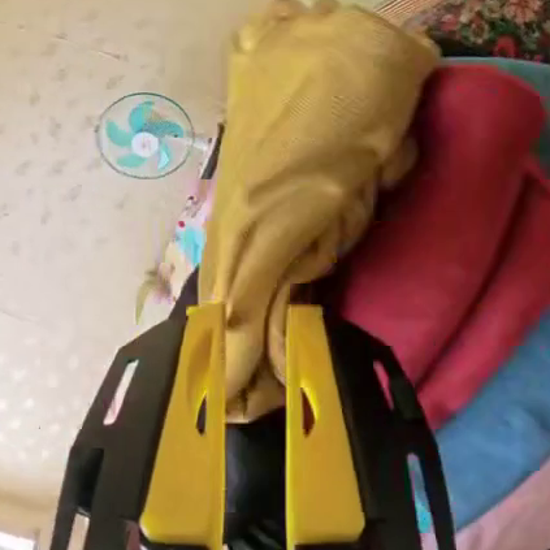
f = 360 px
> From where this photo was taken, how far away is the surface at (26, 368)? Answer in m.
1.697 m
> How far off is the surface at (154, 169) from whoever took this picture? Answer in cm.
145.1 cm
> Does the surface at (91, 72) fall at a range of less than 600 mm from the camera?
no
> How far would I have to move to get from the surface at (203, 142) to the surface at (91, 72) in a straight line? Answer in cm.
61.4 cm
